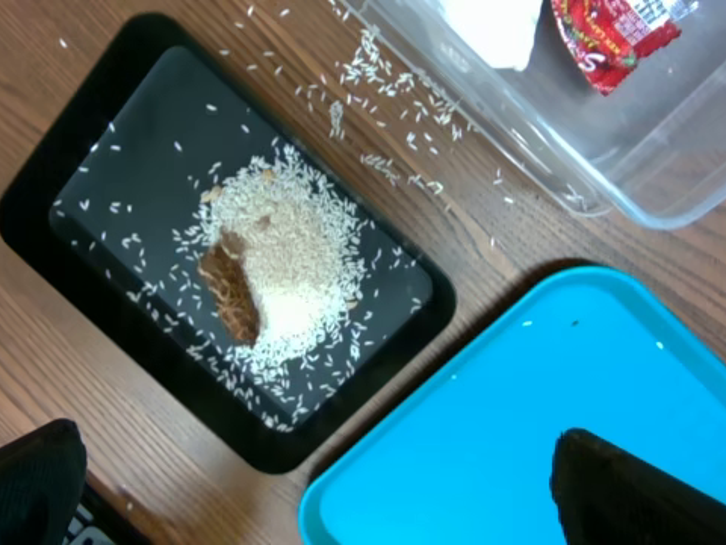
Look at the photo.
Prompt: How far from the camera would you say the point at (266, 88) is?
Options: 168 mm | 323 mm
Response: 323 mm

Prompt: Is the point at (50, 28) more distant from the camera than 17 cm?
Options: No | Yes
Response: Yes

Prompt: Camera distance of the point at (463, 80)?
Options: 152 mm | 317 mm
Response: 317 mm

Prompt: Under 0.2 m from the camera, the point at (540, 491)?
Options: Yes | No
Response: No

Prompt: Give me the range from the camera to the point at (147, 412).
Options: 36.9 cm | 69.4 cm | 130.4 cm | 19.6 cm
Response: 36.9 cm

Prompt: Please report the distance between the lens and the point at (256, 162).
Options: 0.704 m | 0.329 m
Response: 0.329 m

